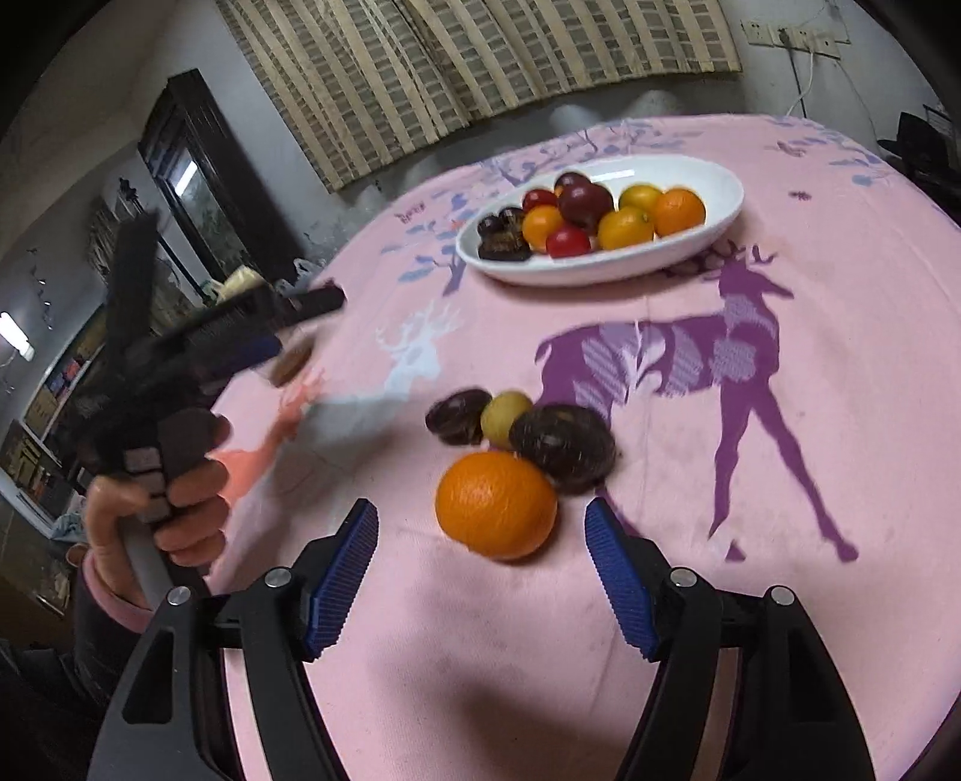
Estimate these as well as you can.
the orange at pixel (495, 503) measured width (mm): 44
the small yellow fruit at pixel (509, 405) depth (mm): 172
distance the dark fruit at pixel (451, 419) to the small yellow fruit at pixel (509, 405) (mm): 29
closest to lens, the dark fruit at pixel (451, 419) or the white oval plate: dark fruit
